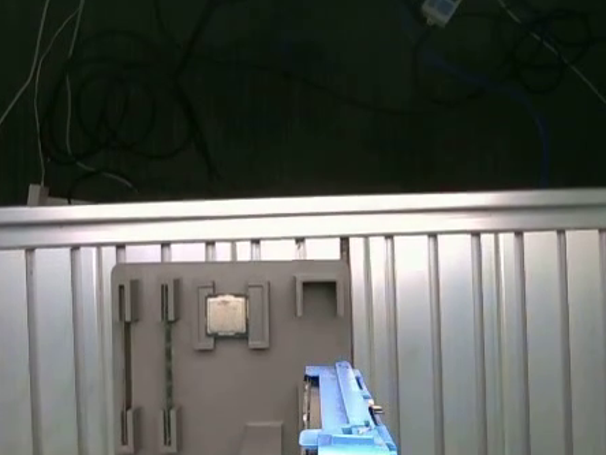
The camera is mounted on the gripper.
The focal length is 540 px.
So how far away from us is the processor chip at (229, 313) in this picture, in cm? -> Roughly 46 centimeters.
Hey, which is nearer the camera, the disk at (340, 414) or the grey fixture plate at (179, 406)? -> The disk.
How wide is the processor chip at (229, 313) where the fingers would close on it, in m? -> I'd say 0.03 meters.
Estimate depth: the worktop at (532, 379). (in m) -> Roughly 0.49 meters from the viewpoint.
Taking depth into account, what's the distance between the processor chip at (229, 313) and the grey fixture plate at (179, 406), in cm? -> Somewhere around 9 centimeters.
